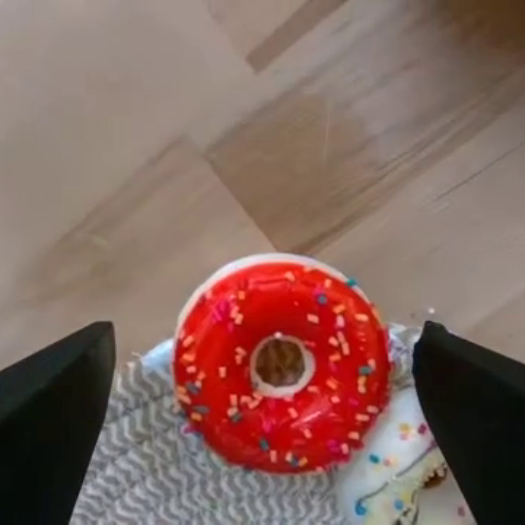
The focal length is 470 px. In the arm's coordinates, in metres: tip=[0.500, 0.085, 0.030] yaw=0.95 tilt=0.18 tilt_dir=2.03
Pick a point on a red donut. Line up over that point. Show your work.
Red donut: at (282, 362)
Spot straight below the gripper: (272, 349)
Error right in the image: about 0.000 m
Error up in the image: about 0.001 m
Image right, in the arm's axes = (cos(yaw), sin(yaw)) = (cos(0.95), sin(0.95)) = (0.582, 0.813)
Image up, in the arm's axes = (-sin(yaw), cos(yaw)) = (-0.813, 0.582)
Move = error right * image right + error up * image up = 0.000 * (0.582, 0.813) + 0.001 * (-0.813, 0.582) = (-0.001, 0.001) m
Target = tip + move = (0.500, 0.085) + (-0.001, 0.001) = (0.499, 0.086) m
Distance to move = sqrt((-0.001)^2 + 0.001^2) = 0.001 m
Lined up already (within 0.02 m)? 0.001 < 0.02, so yes
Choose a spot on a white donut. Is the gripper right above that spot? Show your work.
White donut: at (407, 474)
Spot straight below the gripper: (272, 349)
Error right in the image: about 0.027 m
Error up in the image: about -0.024 m
Image right, in the arm's axes = (cos(yaw), sin(yaw)) = (cos(0.95), sin(0.95)) = (0.582, 0.813)
Image up, in the arm's axes = (-sin(yaw), cos(yaw)) = (-0.813, 0.582)
Move = error right * image right + error up * image up = 0.027 * (0.582, 0.813) + (-0.024) * (-0.813, 0.582) = (0.035, 0.008) m
Target = tip + move = (0.500, 0.085) + (0.035, 0.008) = (0.535, 0.093) m
Distance to move = sqrt(0.035^2 + 0.008^2) = 0.036 m
Lined up (within 0.02 m)? 0.036 >= 0.02, so no
